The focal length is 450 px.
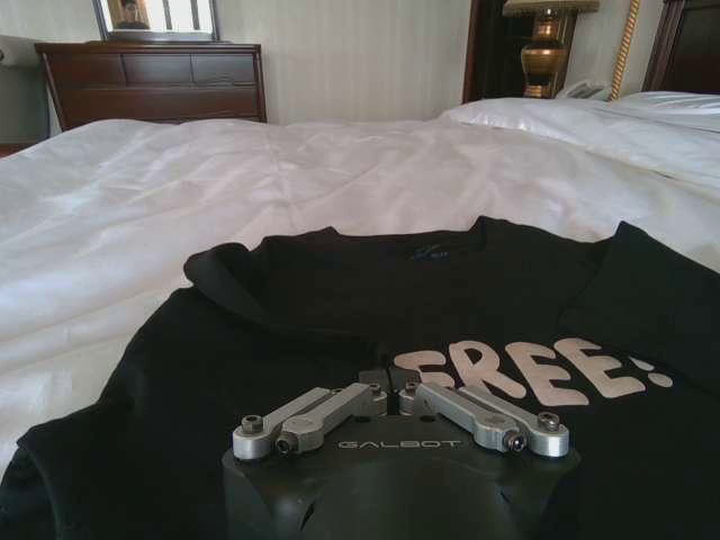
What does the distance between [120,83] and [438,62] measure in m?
2.20

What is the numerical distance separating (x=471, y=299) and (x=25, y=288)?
0.35 meters

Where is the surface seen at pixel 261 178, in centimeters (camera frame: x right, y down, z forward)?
(-15.4, -14.9, 68.3)

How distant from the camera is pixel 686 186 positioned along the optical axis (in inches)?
26.77

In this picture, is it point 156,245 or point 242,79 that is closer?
point 156,245

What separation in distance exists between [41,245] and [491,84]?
3501mm

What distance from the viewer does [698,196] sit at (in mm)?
631

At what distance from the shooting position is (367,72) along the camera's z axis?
3.27 m

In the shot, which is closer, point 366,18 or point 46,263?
point 46,263

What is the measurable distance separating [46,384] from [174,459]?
0.308ft

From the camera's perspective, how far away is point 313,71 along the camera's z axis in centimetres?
316.7

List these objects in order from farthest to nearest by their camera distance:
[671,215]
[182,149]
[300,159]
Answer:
[182,149] → [300,159] → [671,215]

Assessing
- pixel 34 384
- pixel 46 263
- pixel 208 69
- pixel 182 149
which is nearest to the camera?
pixel 34 384

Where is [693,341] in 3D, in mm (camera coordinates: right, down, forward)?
(230, 46, 305)

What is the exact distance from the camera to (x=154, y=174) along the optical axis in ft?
2.37

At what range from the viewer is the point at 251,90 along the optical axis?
267.4 cm

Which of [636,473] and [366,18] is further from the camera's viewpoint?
[366,18]

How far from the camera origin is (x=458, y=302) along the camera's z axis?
34.3 cm

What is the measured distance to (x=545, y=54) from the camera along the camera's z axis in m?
2.16

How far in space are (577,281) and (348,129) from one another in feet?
2.82

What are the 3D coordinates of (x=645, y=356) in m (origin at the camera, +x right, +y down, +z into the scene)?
(0.189, 0.054, 0.295)

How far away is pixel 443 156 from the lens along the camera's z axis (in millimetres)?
836

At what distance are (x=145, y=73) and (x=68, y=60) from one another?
0.38 metres
